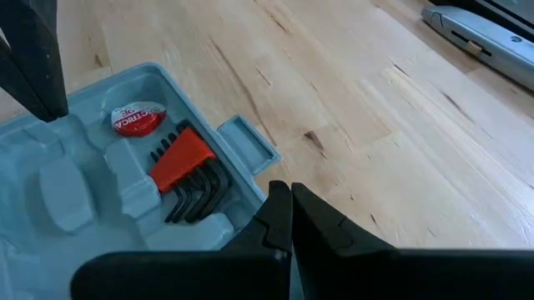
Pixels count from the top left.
A gripper closing on the red roll needs an opening of about 3.4 cm.
The direct distance between the utility knife at column 476, row 33 and the red holder at column 185, row 170 works out to 25.7 cm.
Comparing how far the red roll and the red holder are from the camera, the nearer is the red holder.
In real life, the red holder is about 3.6 cm long.
